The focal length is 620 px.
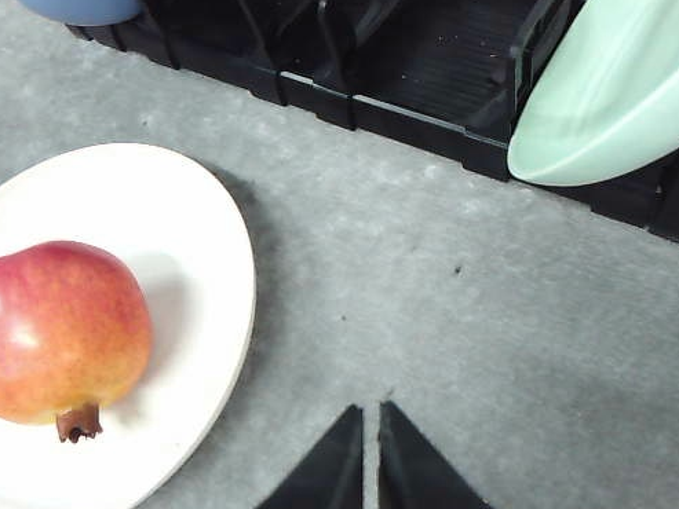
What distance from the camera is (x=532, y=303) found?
10.20 inches

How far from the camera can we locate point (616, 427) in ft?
0.747

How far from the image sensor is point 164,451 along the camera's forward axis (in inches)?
10.62

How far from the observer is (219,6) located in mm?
383

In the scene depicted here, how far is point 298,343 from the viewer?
284 millimetres

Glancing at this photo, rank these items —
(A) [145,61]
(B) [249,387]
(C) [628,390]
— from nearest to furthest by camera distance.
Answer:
(C) [628,390], (B) [249,387], (A) [145,61]

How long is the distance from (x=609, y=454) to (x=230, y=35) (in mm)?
292

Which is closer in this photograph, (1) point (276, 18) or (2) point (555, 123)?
(2) point (555, 123)

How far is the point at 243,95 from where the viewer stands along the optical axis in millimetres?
366

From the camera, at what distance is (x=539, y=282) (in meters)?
0.262

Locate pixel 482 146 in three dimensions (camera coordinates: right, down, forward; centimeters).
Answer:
(6.5, -4.9, 28.0)

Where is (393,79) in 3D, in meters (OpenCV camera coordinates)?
(0.028, -0.092, 0.329)

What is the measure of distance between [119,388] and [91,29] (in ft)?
0.852

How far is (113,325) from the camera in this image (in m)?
0.259

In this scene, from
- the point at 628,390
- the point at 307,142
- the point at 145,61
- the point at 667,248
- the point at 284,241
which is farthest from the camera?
the point at 145,61

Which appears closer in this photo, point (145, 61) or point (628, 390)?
point (628, 390)

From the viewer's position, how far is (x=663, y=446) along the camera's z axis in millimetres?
220

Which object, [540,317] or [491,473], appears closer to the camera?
[491,473]

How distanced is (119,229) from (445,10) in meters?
0.214

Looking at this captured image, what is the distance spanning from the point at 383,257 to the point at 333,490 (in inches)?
8.12

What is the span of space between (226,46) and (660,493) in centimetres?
30.2

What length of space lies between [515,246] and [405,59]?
0.125 m

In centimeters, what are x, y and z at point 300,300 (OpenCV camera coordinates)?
(-1.8, 2.2, 29.4)
